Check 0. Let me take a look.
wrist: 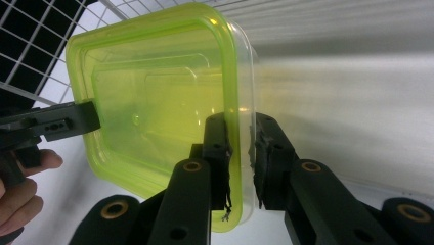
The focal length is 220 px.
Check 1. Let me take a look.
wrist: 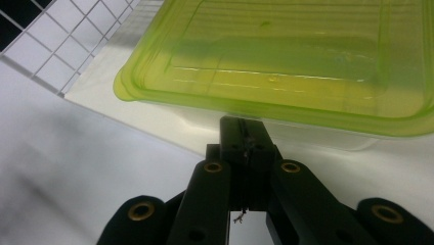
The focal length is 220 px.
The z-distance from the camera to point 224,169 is 7.3 centimeters.
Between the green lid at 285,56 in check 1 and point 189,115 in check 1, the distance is 8.6 centimeters.
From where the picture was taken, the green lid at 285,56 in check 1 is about 16.9 centimeters away.
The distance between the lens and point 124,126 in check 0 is 19.9 centimeters.
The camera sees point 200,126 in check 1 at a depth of 15.8 centimeters.
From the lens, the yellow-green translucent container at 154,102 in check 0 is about 18.3 centimeters away.
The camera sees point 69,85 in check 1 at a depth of 24.5 centimeters.
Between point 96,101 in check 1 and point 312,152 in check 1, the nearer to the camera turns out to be point 312,152 in check 1.
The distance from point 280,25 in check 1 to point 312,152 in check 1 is 11.5 centimeters.
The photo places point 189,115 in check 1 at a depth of 15.9 centimeters.
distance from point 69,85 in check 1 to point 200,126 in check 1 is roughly 18.0 centimeters
